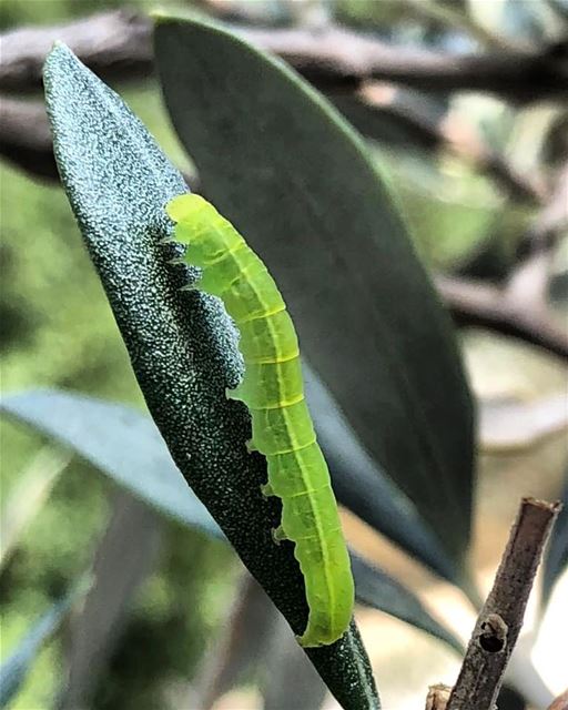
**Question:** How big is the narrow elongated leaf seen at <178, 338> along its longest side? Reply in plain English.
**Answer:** Physically, the narrow elongated leaf seen at <178, 338> is about 44 mm in length.

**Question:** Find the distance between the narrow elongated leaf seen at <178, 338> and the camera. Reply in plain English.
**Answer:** Looking through the camera, the narrow elongated leaf seen at <178, 338> is about 82 mm away.

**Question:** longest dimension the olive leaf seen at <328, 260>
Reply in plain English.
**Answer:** Taking its longest dimension, the olive leaf seen at <328, 260> measures about 50 mm.

